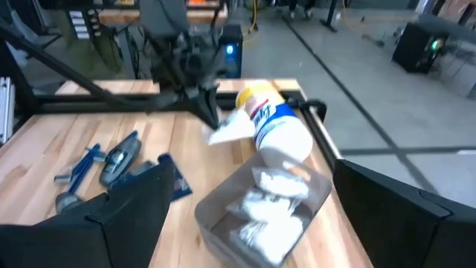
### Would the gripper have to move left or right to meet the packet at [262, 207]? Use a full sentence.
From the hand's current position, the packet at [262, 207] is to the right.

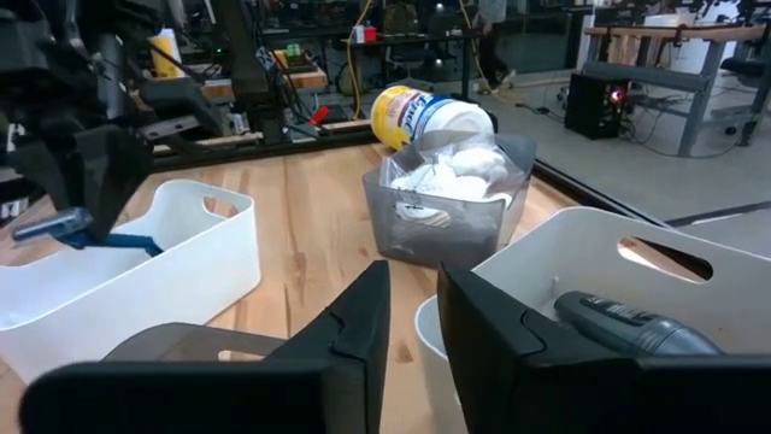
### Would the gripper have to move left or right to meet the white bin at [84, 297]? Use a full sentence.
From the hand's current position, the white bin at [84, 297] is to the left.

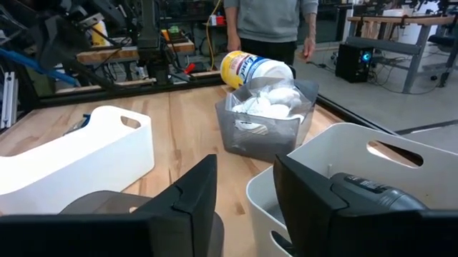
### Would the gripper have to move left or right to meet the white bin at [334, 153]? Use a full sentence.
From the hand's current position, the white bin at [334, 153] is to the right.

